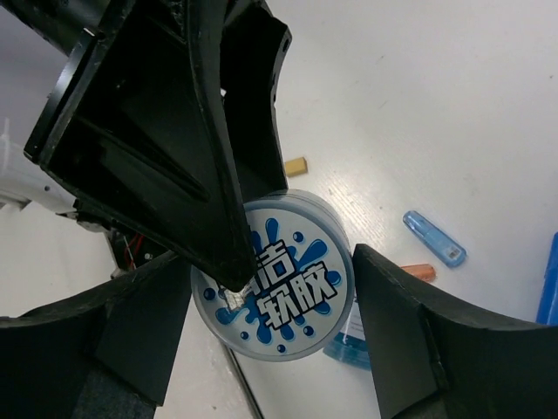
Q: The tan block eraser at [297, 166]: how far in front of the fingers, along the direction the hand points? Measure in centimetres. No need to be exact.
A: The remaining forward travel before the fingers are even with the tan block eraser at [297, 166] is 30 cm.
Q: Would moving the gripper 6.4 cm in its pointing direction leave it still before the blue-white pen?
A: yes
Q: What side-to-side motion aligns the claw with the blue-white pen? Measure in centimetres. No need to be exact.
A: The horizontal offset in the image from the tool tip to the blue-white pen is 19 cm right.
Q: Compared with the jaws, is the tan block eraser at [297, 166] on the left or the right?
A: To grasp the tan block eraser at [297, 166], the jaws have to slide right.
